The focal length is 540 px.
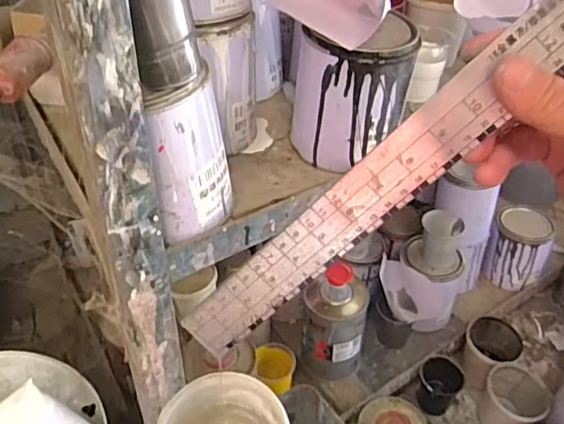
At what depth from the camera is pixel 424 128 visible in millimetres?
250

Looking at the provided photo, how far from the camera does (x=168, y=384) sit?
1.723ft

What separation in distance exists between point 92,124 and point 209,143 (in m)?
0.109

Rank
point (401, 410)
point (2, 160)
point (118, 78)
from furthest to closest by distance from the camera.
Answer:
point (401, 410) > point (2, 160) > point (118, 78)

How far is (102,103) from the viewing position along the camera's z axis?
0.323m

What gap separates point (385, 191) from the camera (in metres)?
0.267

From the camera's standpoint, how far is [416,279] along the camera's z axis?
907 mm

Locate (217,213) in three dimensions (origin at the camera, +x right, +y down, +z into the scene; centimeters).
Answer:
(-5.3, -0.1, 45.3)

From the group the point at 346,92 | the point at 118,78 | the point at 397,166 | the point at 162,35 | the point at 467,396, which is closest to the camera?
the point at 397,166

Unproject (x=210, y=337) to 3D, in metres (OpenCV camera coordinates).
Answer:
(-0.040, 0.071, 0.323)

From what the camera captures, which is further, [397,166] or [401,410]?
[401,410]

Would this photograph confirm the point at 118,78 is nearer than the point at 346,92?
Yes

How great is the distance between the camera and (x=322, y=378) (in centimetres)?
90.1

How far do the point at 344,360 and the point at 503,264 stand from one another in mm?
374

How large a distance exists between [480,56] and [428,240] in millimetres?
693

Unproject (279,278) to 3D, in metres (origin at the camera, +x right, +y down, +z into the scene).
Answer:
(-0.001, 0.034, 0.299)

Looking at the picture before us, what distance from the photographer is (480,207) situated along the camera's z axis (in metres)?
0.924

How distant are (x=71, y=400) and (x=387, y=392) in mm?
493

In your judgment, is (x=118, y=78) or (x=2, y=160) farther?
(x=2, y=160)

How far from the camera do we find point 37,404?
1.568 feet

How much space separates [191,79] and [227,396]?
0.239m

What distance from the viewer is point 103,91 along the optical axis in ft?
1.044

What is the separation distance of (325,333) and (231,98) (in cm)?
44.9
